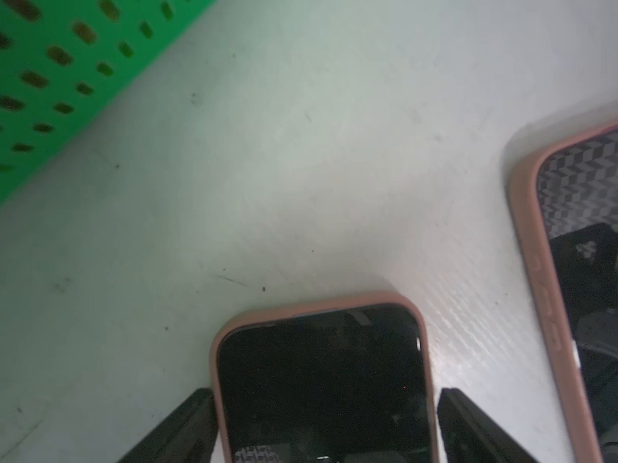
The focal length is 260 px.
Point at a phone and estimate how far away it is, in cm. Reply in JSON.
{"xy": [323, 386], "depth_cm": 9.3}
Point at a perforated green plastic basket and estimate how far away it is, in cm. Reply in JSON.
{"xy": [22, 74], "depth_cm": 6.6}
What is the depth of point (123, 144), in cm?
9.3
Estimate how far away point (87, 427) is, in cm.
9.8
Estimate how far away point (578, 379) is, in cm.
10.1
